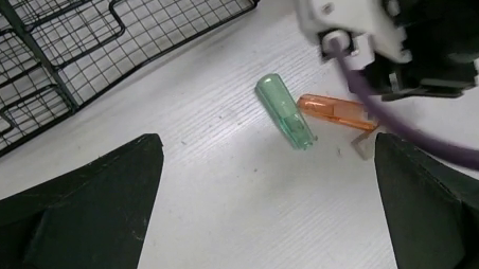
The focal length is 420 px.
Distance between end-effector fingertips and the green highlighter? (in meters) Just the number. 0.272
